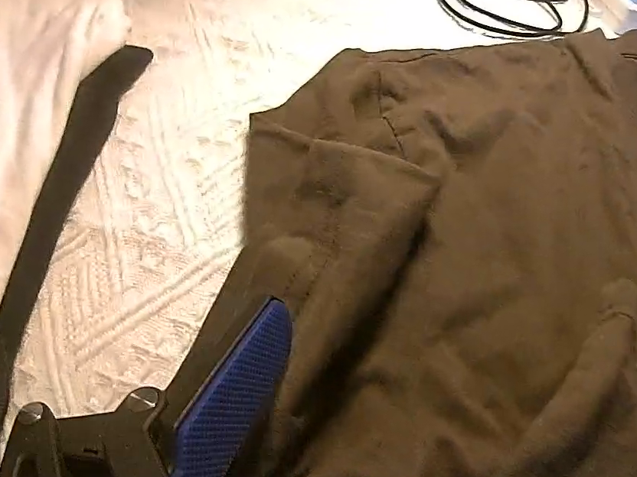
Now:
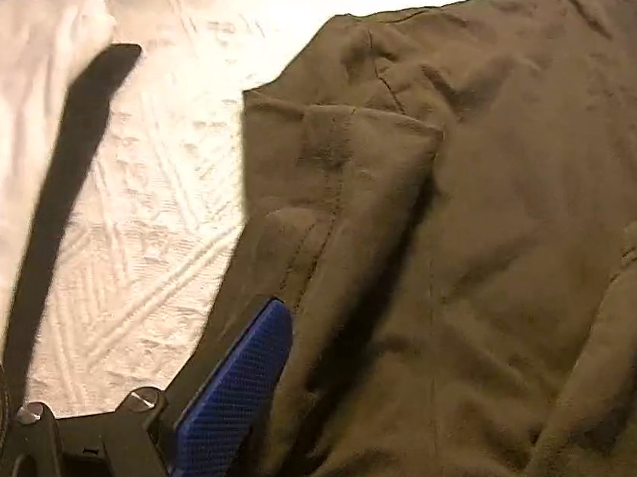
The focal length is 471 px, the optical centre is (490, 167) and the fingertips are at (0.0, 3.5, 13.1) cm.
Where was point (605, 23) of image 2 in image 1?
[605, 82]
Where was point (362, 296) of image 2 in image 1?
[351, 331]
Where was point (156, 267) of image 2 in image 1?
[151, 277]
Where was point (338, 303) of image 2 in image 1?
[328, 335]
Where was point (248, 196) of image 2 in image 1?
[247, 220]
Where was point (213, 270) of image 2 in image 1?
[208, 287]
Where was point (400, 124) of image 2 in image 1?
[402, 170]
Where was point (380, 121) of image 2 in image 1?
[382, 164]
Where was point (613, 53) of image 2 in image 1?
[610, 114]
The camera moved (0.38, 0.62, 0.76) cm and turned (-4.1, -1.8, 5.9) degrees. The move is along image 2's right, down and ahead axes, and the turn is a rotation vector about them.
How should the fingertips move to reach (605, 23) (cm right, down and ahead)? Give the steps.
In image 1: (605, 82)
Lens distortion: too large to triangulate
Depth by eye ≈ 24.1 cm
Right of the camera ≈ 6.2 cm
Down from the camera ≈ -7.8 cm
Offset = (right, down, depth) - fingertips = (6.2, -7.8, 24.1) - (0.0, 3.5, 13.1) = (6.2, -11.3, 11.0) cm
Between the fingers? no
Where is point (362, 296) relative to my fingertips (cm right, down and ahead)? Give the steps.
In image 1: (351, 331)
Lens distortion: too large to triangulate
Depth by eye ≈ 11.8 cm
Right of the camera ≈ -3.4 cm
Down from the camera ≈ 3.4 cm
Offset = (right, down, depth) - fingertips = (-3.4, 3.4, 11.8) - (0.0, 3.5, 13.1) = (-3.4, -0.1, -1.3) cm
Between the fingers? maybe
